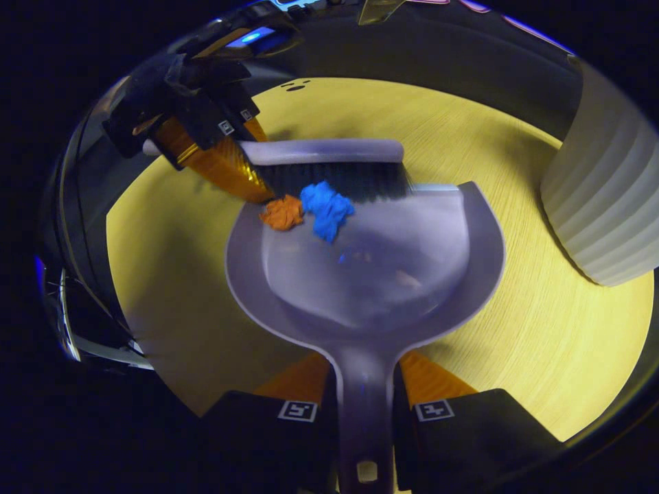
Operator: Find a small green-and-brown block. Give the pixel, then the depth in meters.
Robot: I don't see the small green-and-brown block anywhere in the frame.
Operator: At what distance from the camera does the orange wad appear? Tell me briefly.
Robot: 0.193 m.
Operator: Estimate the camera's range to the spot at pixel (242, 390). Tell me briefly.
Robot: 0.138 m or so.
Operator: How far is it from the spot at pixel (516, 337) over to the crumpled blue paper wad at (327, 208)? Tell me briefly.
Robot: About 0.194 m, straight-line.
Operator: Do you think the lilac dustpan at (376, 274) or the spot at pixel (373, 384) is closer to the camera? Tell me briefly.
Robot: That would be the spot at pixel (373, 384).
